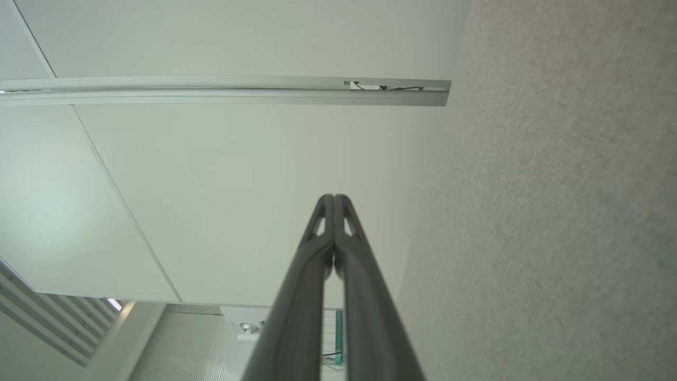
Of the point at (x=215, y=219) and the point at (x=498, y=296), the camera is farther from the point at (x=215, y=219).
In this image, the depth of the point at (x=600, y=323) is roughly 127 millimetres.
The Euclidean distance from the point at (x=452, y=334) to the point at (x=559, y=65) measures 281 millimetres.
In this photo, of the point at (x=452, y=334) and the point at (x=559, y=65), the one closer to the camera is the point at (x=559, y=65).
The vector from the point at (x=627, y=151) to the point at (x=600, y=323) has a length of 89 millimetres.
Seen from the camera, the point at (x=627, y=151) lies at a depth of 116 millimetres.
